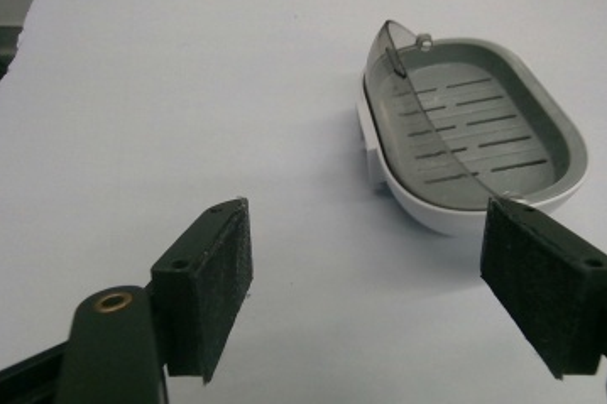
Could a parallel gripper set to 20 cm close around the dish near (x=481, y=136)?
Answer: Yes.
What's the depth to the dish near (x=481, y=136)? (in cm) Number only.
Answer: 18.4
